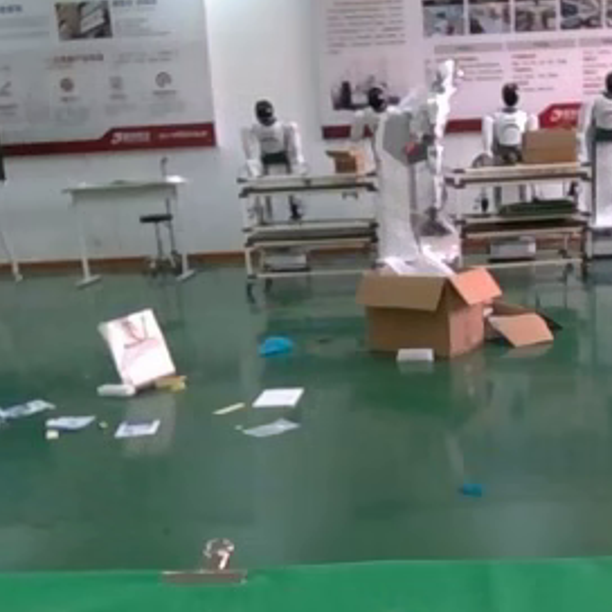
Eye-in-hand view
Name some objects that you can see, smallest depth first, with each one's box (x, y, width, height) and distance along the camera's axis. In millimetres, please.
- metal binder clip: [162, 538, 83, 47]; 803 mm
- open brown cardboard box: [358, 268, 144, 90]; 4331 mm
- white humanoid robot: [376, 61, 85, 211]; 5875 mm
- white metal rack: [238, 173, 138, 124]; 6722 mm
- white metal rack: [446, 162, 141, 112]; 6782 mm
- white humanoid robot: [243, 99, 63, 124]; 7038 mm

